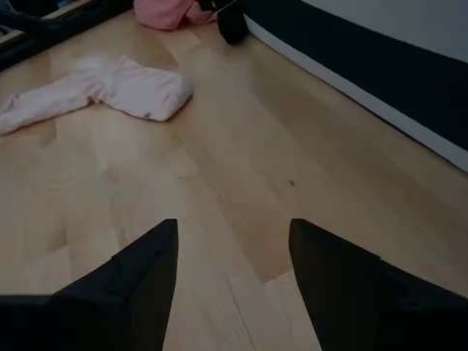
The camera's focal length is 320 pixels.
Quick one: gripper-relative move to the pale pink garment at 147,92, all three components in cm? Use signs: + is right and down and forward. [-7.6, -1.8, 28.9]
